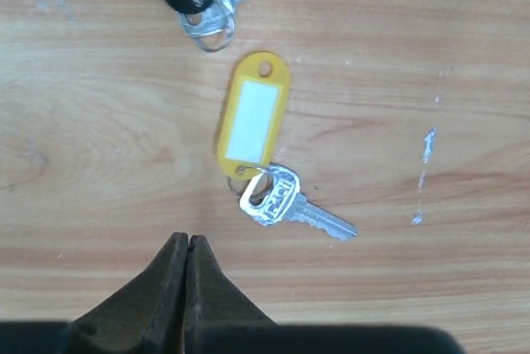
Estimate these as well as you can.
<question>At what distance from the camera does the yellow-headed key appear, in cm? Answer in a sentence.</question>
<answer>I'd estimate 17.3 cm.</answer>
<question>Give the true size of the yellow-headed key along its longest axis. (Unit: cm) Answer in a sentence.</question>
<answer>It comes to about 4.9 cm.</answer>
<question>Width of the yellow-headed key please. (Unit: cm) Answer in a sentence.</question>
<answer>I'd estimate 2.1 cm.</answer>
